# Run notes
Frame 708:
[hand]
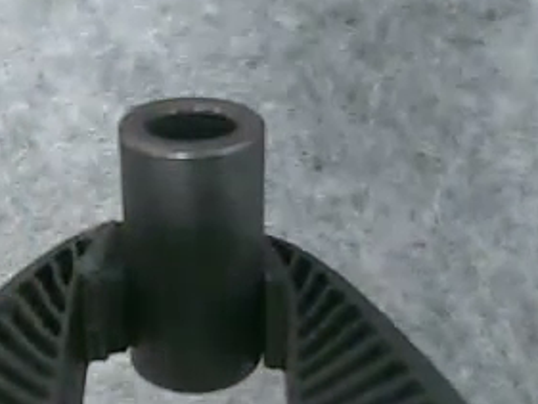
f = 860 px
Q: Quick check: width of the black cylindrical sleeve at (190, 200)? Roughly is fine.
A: 0.02 meters
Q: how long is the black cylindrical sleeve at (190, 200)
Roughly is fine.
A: 0.04 meters
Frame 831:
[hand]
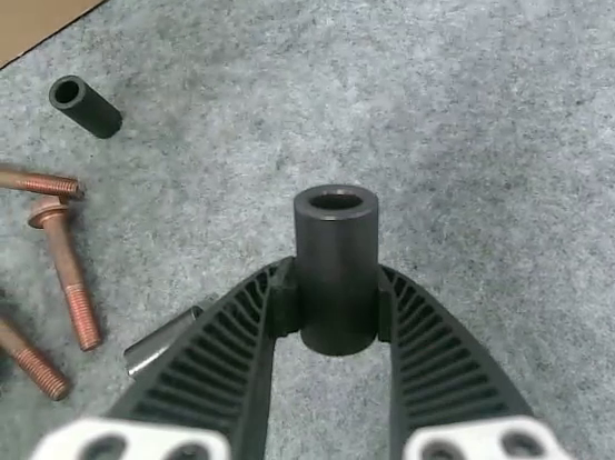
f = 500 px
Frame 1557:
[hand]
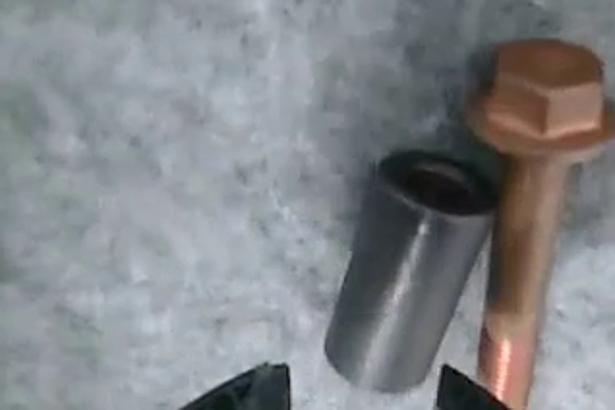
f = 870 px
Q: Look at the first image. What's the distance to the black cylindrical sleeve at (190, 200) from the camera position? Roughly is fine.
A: 0.11 meters
